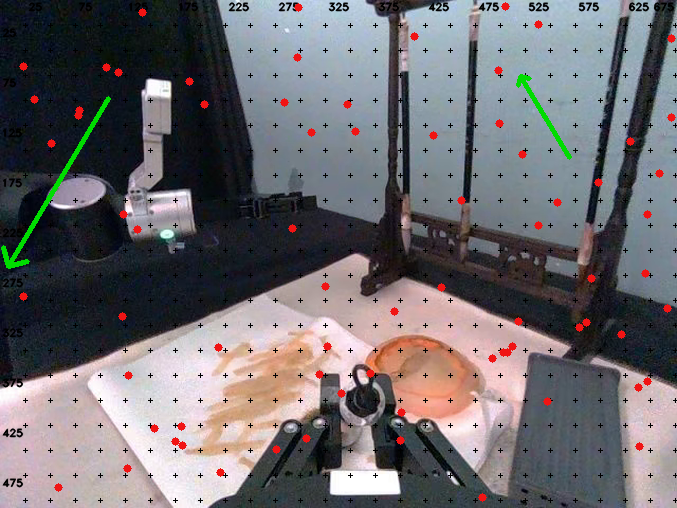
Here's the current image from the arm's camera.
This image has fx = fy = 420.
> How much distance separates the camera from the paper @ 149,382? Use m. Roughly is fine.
0.43
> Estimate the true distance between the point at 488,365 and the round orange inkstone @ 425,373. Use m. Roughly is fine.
0.07
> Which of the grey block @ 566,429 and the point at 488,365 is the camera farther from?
point at 488,365
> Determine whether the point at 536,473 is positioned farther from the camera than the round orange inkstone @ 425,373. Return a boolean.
False
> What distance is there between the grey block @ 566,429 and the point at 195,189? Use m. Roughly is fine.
1.03
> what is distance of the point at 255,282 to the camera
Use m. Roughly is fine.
0.63
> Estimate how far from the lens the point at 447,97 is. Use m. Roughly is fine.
0.63
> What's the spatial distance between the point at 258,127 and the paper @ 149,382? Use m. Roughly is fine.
0.79
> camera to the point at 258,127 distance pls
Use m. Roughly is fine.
1.07
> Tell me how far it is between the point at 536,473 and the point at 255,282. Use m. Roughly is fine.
0.46
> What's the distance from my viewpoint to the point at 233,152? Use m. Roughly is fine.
1.12
